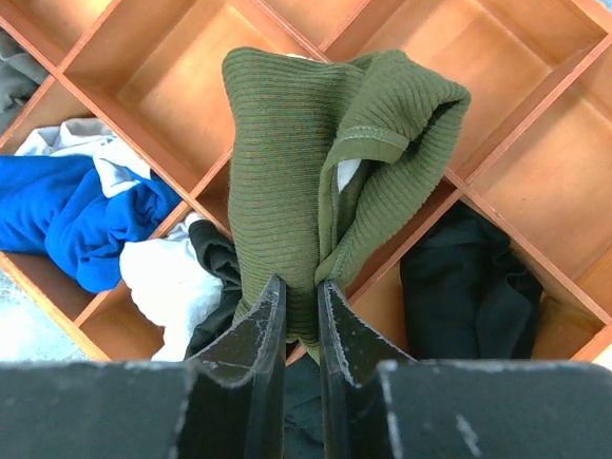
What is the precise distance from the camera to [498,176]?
211 millimetres

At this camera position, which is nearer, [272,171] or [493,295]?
[272,171]

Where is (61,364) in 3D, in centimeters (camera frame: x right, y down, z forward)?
(-2.1, 1.1, 3.5)

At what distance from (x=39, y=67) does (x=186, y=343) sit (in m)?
0.145

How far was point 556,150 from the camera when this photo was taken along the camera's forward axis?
0.682 feet

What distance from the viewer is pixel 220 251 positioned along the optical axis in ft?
0.566

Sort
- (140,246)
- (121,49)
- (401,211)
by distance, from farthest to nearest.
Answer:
1. (121,49)
2. (140,246)
3. (401,211)

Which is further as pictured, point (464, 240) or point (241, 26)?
point (241, 26)

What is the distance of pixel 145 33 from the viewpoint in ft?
0.688

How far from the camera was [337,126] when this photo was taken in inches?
5.12

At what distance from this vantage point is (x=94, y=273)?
18.2cm

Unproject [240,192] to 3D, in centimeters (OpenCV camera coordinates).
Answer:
(-2.1, -1.2, 13.5)

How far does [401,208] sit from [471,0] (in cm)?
14.9

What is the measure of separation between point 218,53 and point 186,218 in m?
0.096

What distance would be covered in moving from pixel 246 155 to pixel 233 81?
0.076 feet

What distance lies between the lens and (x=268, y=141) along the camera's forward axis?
0.128 metres

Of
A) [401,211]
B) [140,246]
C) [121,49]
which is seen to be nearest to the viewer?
[401,211]

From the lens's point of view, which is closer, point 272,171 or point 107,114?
point 272,171

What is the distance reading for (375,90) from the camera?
110 mm

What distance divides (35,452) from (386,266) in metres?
0.156

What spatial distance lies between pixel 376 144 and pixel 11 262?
0.610 ft

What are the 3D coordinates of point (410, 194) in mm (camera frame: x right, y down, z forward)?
(31, -10, 121)

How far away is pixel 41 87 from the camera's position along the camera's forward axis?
0.187 meters
